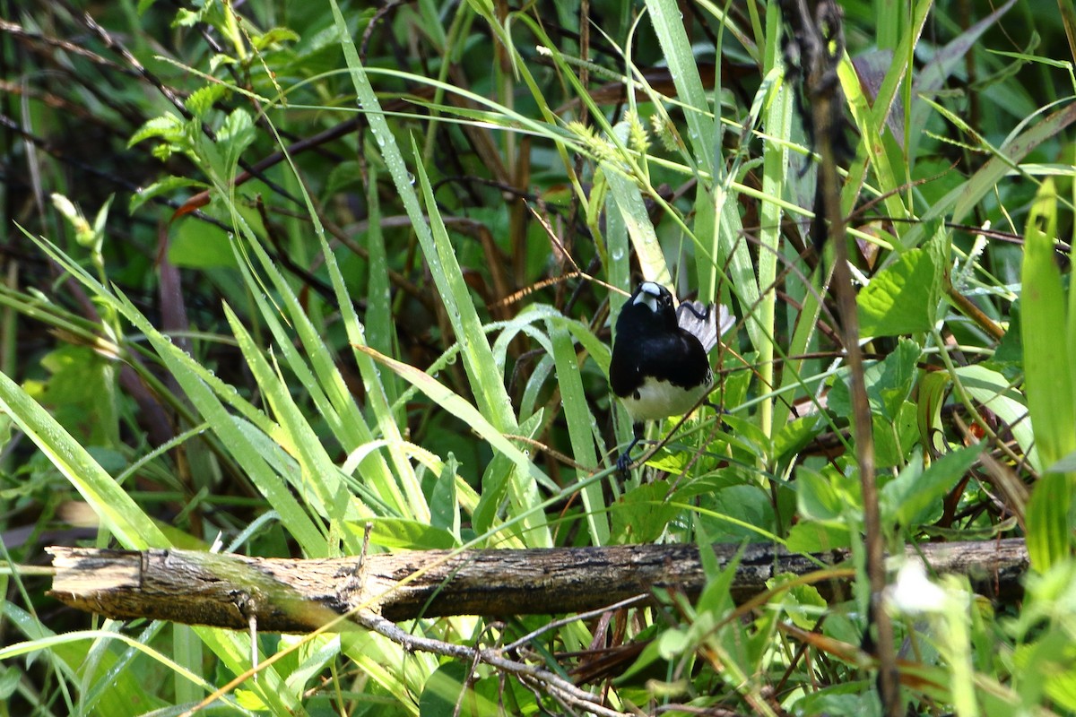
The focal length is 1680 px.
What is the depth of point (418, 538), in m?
1.226
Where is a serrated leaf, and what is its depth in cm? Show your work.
Position in the image: (924, 487)
Opposite edges: (882, 518), (984, 443)
Apparent size = sqrt((984 - 882)^2 + (518 - 443)^2) = 127 px
True size ≈ 6.9 cm
Distance from the camera = focal length * true size / apparent size = 1680 * 6.9 / 127 = 91.3 cm
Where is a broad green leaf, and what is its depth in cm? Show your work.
Position in the image: (902, 297)
Opposite edges: (865, 334), (934, 259)
Apparent size = sqrt((934 - 865)^2 + (334 - 259)^2) = 102 px
True size ≈ 6.9 cm
Distance from the camera = focal length * true size / apparent size = 1680 * 6.9 / 102 = 113.6 cm
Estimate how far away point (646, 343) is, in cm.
154.4
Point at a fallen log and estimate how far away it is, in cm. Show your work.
Position in the image: (453, 583)
Opposite edges: (54, 591), (1026, 561)
Apparent size = sqrt((1026 - 54)^2 + (591 - 561)^2) = 972 px
True size ≈ 66.3 cm
Distance from the camera = focal length * true size / apparent size = 1680 * 66.3 / 972 = 114.6 cm
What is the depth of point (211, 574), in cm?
110.7
